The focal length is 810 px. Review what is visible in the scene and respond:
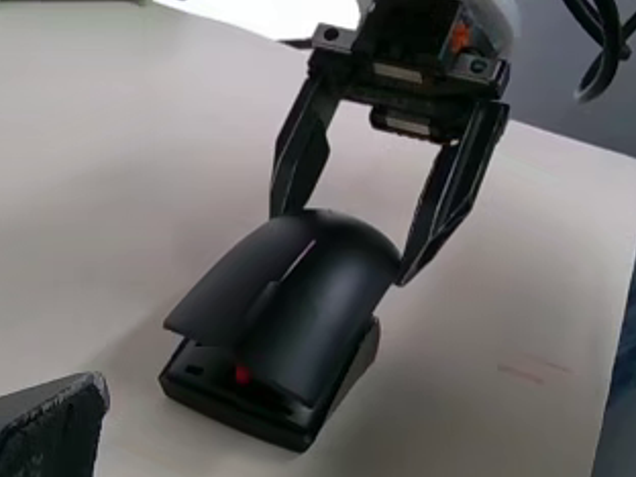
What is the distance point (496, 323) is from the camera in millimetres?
374

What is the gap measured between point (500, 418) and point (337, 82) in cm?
15.1

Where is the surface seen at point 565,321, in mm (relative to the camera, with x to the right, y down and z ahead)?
(124, 42, 398)

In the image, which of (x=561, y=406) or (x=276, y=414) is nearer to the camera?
(x=276, y=414)

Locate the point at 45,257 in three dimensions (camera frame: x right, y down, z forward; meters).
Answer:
(-0.112, 0.008, 0.328)

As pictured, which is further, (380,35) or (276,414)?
(380,35)

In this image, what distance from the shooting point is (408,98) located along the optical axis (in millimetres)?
328

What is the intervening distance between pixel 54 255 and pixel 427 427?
16.8 centimetres

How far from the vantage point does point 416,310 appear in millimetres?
361

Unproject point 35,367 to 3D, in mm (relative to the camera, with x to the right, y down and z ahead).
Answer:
(-93, 43, 259)

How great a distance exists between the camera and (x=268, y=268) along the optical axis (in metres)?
0.27

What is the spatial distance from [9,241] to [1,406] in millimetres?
273

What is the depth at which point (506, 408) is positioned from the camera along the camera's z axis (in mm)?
309

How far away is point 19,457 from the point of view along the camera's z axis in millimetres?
71

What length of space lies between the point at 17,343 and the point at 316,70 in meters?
0.16

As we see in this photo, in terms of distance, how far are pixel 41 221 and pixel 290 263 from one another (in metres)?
0.14

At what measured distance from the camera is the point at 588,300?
0.43 meters

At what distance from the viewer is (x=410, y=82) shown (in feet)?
1.05

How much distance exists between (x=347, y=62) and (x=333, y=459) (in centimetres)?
16.0

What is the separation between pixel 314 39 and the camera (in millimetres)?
332
